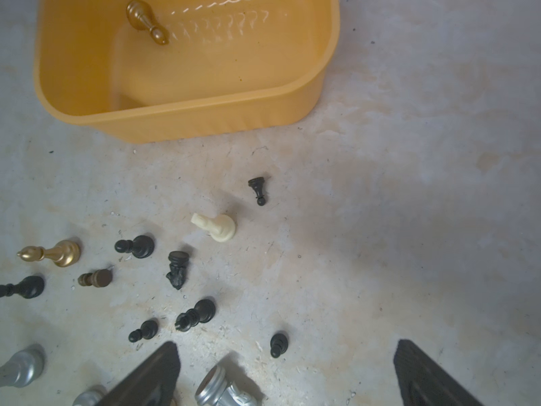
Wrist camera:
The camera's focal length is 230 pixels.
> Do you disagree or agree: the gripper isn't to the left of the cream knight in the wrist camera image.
agree
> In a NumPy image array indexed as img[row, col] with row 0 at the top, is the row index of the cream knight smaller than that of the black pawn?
yes
